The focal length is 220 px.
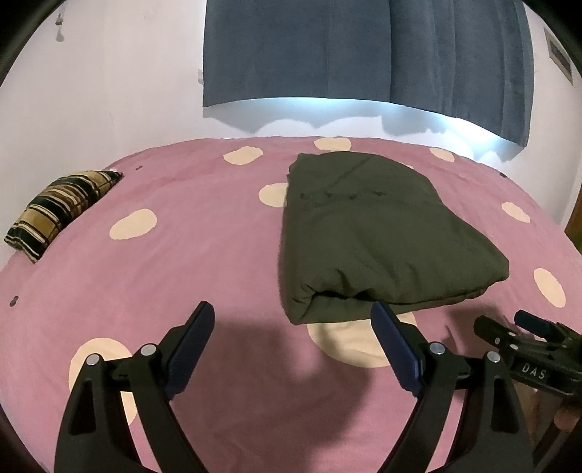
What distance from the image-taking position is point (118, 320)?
0.577 ft

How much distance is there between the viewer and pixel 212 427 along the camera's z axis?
0.113 m

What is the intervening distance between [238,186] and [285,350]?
319 millimetres

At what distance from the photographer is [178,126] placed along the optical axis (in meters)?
0.781

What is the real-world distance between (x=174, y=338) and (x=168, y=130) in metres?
1.031

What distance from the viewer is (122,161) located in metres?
0.669

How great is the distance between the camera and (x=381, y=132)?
76.2cm

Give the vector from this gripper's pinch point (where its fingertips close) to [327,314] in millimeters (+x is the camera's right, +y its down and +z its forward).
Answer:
(29, 28, 62)

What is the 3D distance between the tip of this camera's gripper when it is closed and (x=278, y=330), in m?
0.067

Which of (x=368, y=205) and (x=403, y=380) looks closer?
(x=403, y=380)

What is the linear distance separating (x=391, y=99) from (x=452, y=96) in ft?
0.890

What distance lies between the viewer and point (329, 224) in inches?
9.21

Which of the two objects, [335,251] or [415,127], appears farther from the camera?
[415,127]

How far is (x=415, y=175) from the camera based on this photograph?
1.010 feet

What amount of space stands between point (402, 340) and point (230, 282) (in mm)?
185

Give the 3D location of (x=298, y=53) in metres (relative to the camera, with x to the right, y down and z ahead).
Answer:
(0.013, -0.614, 0.530)

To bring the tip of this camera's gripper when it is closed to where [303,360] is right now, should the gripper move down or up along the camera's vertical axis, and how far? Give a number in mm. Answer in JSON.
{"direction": "down", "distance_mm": 57}

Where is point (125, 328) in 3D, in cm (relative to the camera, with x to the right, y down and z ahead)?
(-17.1, 8.5, 16.9)

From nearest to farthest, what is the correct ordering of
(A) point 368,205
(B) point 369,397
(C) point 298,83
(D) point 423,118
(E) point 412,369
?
(E) point 412,369 < (B) point 369,397 < (A) point 368,205 < (C) point 298,83 < (D) point 423,118

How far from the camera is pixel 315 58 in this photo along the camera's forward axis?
1.775 ft

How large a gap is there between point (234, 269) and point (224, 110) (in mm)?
780

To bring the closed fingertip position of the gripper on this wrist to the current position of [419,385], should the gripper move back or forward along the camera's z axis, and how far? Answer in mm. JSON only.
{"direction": "back", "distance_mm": 73}

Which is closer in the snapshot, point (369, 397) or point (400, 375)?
point (400, 375)

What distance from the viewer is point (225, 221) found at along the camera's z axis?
316 mm

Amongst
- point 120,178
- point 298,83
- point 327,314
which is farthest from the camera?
point 298,83

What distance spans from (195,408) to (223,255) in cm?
17.6

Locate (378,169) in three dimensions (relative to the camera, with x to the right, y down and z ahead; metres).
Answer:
(0.128, -0.115, 0.314)
